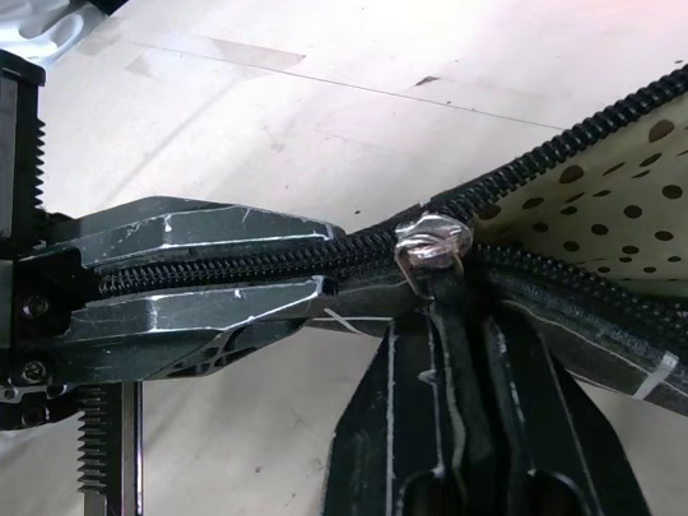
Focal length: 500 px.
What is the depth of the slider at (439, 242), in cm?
7.6
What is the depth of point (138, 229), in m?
0.092
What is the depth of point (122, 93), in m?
0.413
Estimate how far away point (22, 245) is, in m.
0.104
